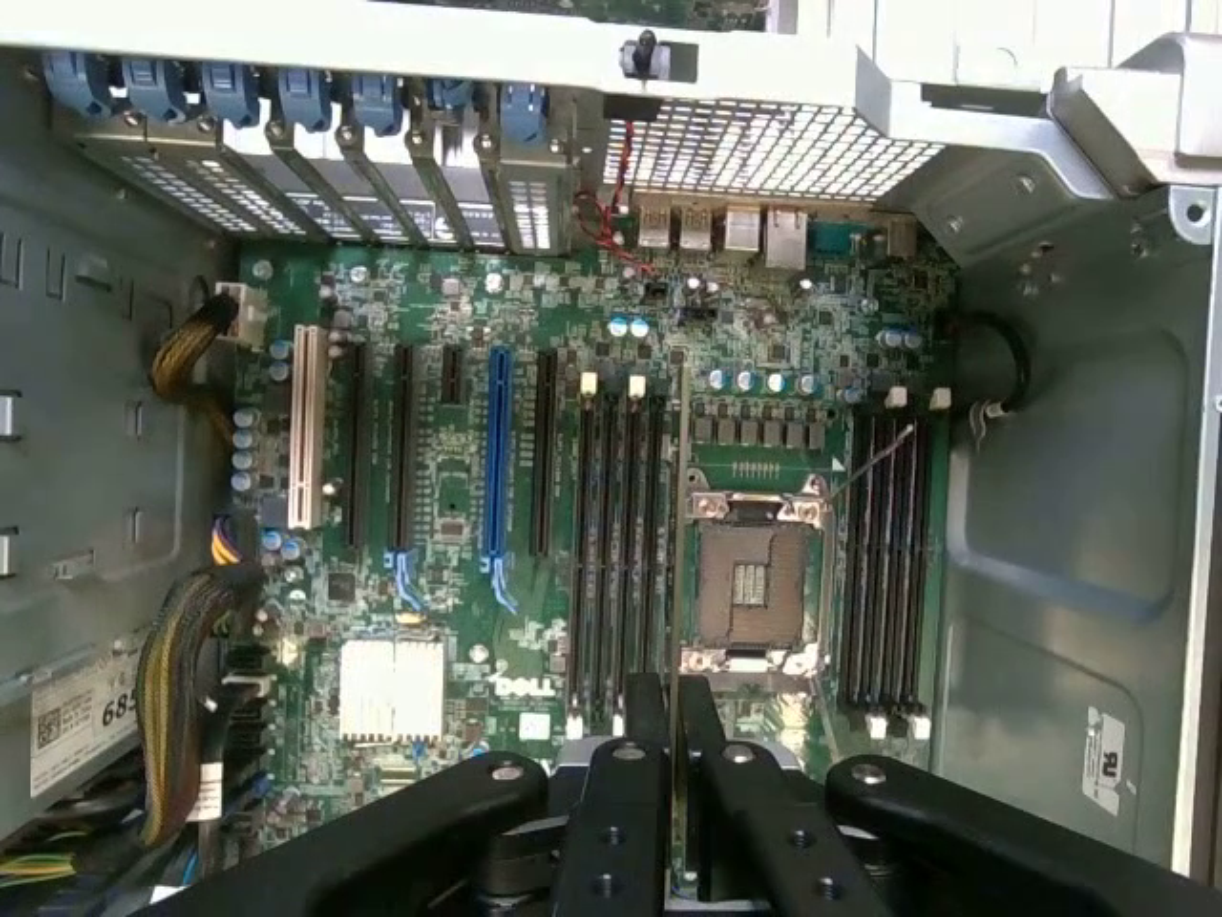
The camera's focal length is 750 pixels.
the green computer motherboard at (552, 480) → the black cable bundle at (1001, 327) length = 20 centimeters
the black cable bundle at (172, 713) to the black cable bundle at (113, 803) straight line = 5 centimeters
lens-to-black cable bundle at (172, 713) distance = 25 centimeters
